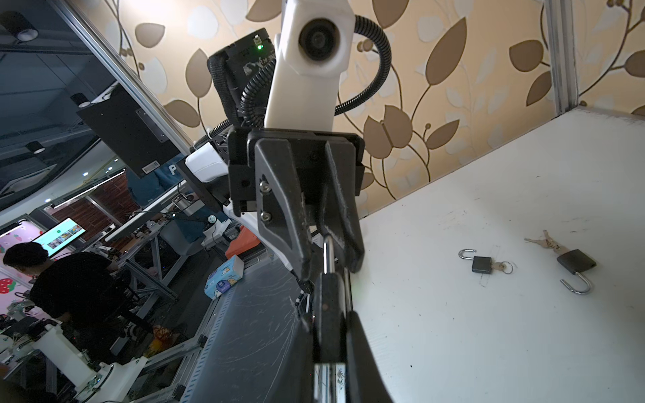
1. Taking the inserted key at (502,268) as the closer one, how much farther is the spot at pixel (457,250) in mm? Just the number.
76
2. Quick one: the spot at pixel (466,323) nearer the lens than the spot at pixel (369,157)? Return a boolean.
true
3. Which of the two, the spot at pixel (569,243) or the spot at pixel (469,119), is further from the camera?
spot at pixel (469,119)
4. Find the depth of the open padlock at (481,264). Use mm. Just the number.
423
5. Report the depth value at the spot at pixel (483,93). Use mm. Just the number.
655
6. Depth reading at the spot at pixel (335,76) in mm? Just the number.
140
